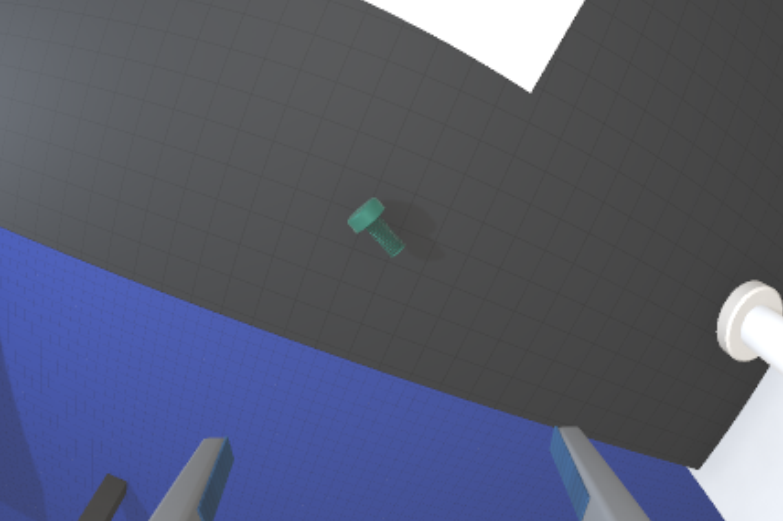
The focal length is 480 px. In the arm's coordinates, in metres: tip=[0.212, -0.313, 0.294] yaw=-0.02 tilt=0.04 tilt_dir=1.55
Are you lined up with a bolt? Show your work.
Bolt: at (375, 225)
Spot straight below the gripper: (384, 221)
Gap right in the image: about -0.007 m
Gap up in the image: about 0.001 m
Image right, in the arm's axes = (cos(yaw), sin(yaw)) = (cos(-0.02), sin(-0.02)) = (1.000, -0.020)
Image up, in the arm's axes = (-sin(yaw), cos(yaw)) = (0.020, 1.000)
Move = gap right * image right + gap up * image up = -0.007 * (1.000, -0.020) + 0.001 * (0.020, 1.000) = (-0.007, 0.001) m
Target = tip + move = (0.212, -0.313) + (-0.007, 0.001) = (0.205, -0.312) m
Length of the move = sqrt((-0.007)^2 + 0.001^2) = 0.007 m
Lined up (within 0.02 m)? 0.007 < 0.02, so yes
